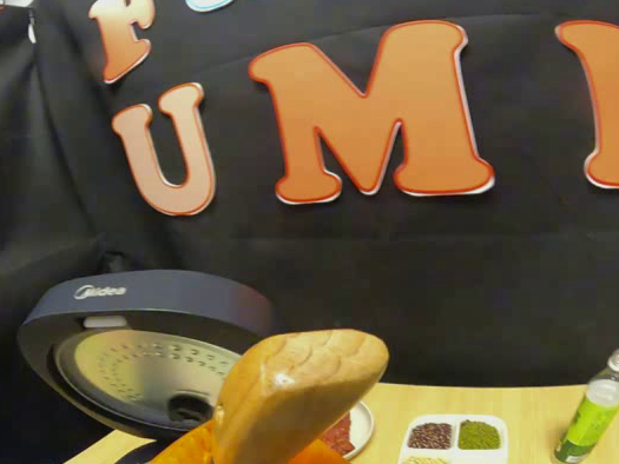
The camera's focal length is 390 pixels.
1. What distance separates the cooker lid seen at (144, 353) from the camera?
9.3 in
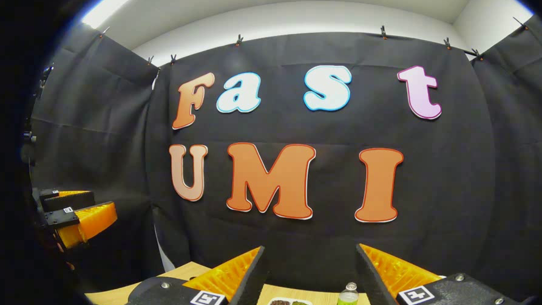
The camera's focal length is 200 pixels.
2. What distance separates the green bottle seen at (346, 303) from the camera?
13.3 in
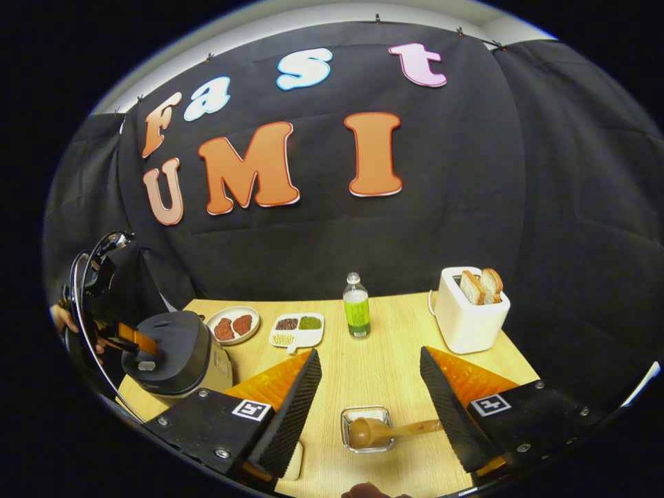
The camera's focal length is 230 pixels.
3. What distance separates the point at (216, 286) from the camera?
34.2 in
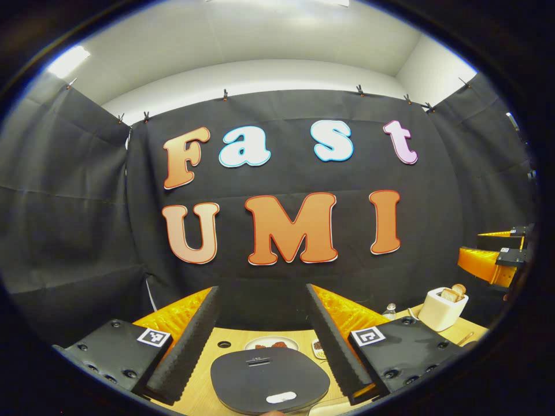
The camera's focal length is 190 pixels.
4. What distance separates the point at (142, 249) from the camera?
30.2 in
